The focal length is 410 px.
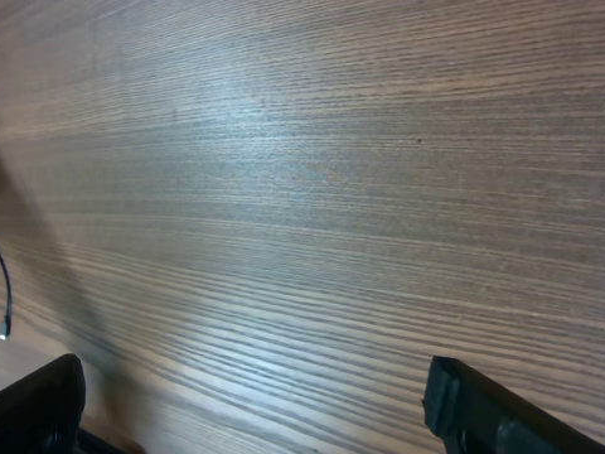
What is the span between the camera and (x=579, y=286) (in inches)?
9.03

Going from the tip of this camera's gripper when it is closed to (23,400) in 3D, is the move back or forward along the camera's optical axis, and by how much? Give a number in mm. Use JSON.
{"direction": "back", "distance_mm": 29}

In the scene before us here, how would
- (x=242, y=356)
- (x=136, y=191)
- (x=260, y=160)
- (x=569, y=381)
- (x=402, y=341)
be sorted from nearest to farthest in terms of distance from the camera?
(x=569, y=381) → (x=402, y=341) → (x=260, y=160) → (x=242, y=356) → (x=136, y=191)

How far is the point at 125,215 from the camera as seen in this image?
1.252 ft

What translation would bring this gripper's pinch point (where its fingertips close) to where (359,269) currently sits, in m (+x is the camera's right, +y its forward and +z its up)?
(0.048, 0.188, 0.006)

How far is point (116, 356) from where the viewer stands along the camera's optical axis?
16.49 inches

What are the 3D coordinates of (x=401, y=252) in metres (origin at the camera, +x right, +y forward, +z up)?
(0.062, 0.268, -0.016)

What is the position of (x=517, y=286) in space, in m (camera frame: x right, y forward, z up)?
(0.120, 0.242, -0.034)

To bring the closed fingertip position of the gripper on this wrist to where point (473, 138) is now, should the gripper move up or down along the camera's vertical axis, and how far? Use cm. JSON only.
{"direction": "up", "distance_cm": 8.5}

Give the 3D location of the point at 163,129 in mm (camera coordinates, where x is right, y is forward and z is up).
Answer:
(-121, 344, 85)

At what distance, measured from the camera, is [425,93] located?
9.79 inches

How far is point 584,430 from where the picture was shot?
23.8 cm

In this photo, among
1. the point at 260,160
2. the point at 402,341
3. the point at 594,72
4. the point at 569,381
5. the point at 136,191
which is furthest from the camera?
the point at 136,191

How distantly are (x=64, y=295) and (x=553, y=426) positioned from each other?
49.7 centimetres

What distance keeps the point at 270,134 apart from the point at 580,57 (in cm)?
18.2

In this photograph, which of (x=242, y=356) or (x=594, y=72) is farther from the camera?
(x=242, y=356)

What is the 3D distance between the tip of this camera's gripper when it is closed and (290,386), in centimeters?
24.5

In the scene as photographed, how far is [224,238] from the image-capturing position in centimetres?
33.1

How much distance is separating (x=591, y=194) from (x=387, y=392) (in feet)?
0.558

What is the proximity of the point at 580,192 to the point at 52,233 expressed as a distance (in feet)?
1.588

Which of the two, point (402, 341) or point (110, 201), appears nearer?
point (402, 341)

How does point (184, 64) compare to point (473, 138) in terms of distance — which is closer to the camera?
point (473, 138)

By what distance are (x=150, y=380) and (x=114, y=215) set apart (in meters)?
0.170

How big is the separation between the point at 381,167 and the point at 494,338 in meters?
0.122

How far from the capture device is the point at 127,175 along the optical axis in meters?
0.372

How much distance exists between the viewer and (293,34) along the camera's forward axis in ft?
0.917

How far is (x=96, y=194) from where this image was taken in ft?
1.303
